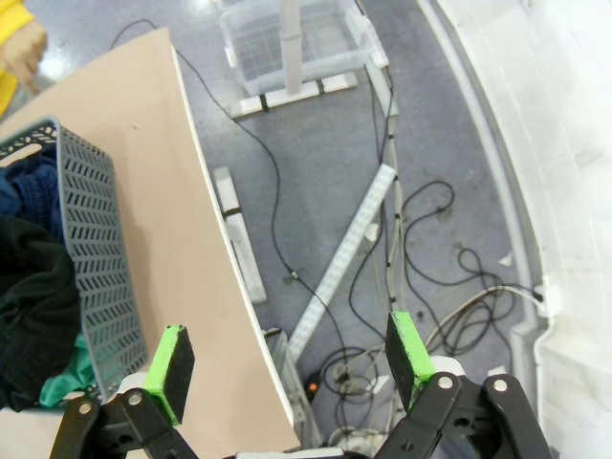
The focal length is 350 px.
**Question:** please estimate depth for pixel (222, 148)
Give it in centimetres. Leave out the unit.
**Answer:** 128.2

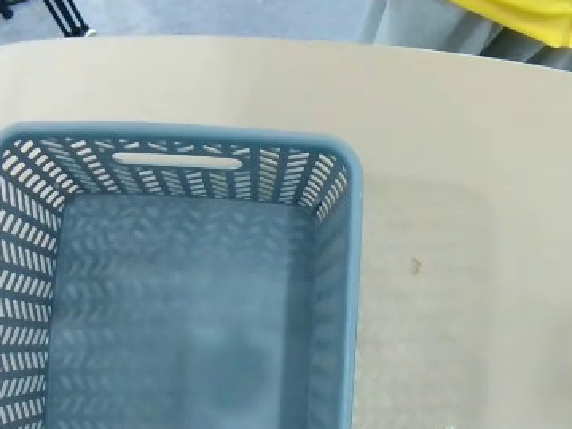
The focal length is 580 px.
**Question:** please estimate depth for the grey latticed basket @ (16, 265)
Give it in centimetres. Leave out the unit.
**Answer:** 35.5

